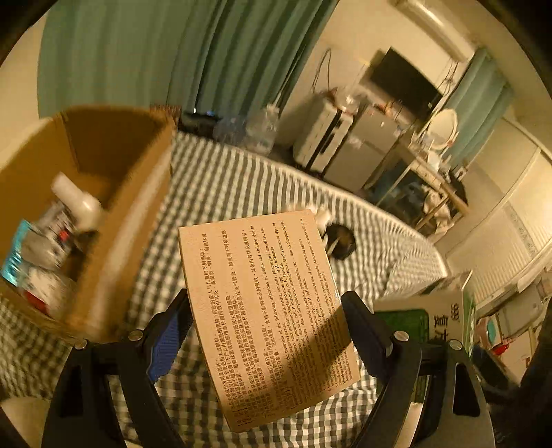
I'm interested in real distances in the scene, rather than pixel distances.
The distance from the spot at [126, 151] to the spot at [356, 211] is 49.7 centimeters.
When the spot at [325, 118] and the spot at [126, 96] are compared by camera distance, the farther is the spot at [325, 118].
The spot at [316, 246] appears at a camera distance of 11.6 centimeters.
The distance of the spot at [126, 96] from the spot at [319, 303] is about 122.6 centimeters.
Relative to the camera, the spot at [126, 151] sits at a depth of 25.9 centimeters.
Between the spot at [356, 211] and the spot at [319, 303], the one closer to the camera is the spot at [319, 303].
